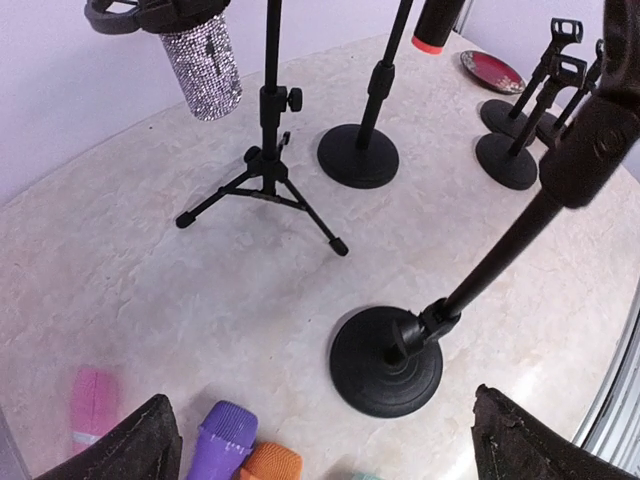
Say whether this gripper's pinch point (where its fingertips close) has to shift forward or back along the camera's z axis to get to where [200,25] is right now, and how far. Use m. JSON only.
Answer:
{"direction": "forward", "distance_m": 0.058}

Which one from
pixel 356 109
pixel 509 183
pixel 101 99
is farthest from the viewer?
pixel 356 109

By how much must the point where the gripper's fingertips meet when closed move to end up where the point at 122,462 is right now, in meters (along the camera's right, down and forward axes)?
(-0.048, 0.002, -0.032)

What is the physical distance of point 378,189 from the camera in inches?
17.40

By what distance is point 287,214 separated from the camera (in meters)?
0.41

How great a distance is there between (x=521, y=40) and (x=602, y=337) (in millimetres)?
736

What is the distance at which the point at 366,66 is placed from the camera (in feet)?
1.95

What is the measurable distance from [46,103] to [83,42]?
0.09 meters

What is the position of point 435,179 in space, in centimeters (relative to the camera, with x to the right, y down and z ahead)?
(15.7, -8.4, 46.5)

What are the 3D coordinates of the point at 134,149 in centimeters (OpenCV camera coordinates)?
(-25.9, -12.6, 43.4)

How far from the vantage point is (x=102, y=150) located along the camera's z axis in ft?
1.40

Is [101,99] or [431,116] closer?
[101,99]

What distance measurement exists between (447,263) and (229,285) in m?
0.25

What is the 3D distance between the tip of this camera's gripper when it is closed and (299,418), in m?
0.23

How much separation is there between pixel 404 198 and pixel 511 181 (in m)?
0.18

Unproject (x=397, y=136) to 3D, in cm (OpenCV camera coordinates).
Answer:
(11.3, -15.4, 50.0)

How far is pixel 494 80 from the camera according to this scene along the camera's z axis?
25.27 inches

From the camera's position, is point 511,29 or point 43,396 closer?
point 43,396

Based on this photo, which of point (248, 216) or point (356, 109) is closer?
point (248, 216)

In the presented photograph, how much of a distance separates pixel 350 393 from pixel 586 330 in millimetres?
334

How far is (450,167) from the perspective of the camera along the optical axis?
48.1 cm

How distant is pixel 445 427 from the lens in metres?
0.30

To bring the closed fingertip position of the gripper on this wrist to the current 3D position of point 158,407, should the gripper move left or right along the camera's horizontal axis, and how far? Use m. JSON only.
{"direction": "left", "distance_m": 0.047}

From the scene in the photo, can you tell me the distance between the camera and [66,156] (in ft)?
1.33

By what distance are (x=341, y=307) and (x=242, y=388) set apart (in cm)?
12.7

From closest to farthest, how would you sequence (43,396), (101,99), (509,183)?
1. (43,396)
2. (101,99)
3. (509,183)

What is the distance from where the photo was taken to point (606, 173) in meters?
0.10
